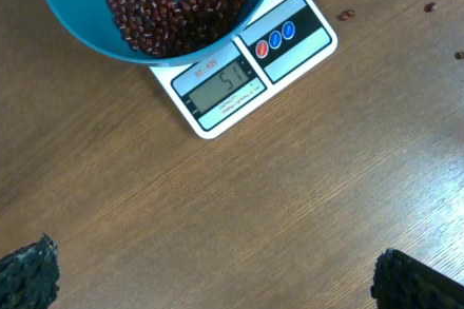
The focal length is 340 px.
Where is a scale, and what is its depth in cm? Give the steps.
Pixel: (219, 87)
Edge pixels: (176, 103), (312, 2)
Span in the image = sqrt((312 - 176)^2 + (103 - 2)^2) = 169 px
Physical span ≈ 15.2 cm
Distance = focal length * physical span / span in the image = 340 * 15.2 / 169 = 30.6 cm
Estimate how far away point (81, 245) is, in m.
0.313
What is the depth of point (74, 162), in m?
0.320
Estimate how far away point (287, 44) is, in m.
0.305
